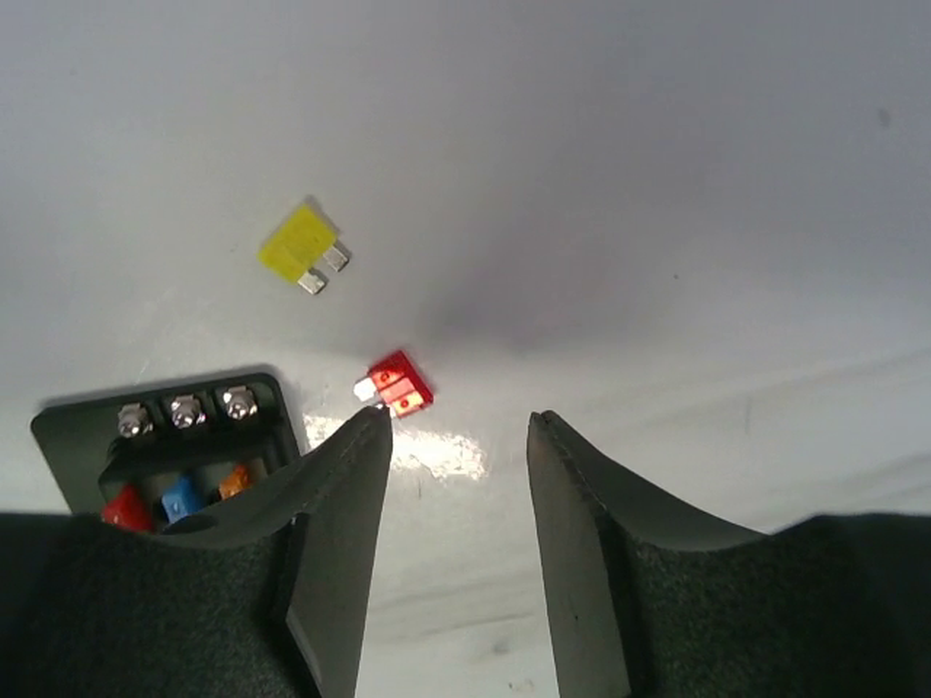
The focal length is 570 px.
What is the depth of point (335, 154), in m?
0.146
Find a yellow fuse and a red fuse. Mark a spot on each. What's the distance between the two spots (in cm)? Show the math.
Yellow fuse: at (306, 239), depth ≈ 15.2 cm
Red fuse: at (393, 378), depth ≈ 16.7 cm
Offset in the image plane ≈ 4.3 cm
Depth offset = 16.7 − 15.2 = 1.5 cm
Straight-line distance = √(offset in the image plane² + depth offset²) = √(4.3² + 1.5²) = 4.6 cm
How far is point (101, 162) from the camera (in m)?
0.142
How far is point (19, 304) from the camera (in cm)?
15.3
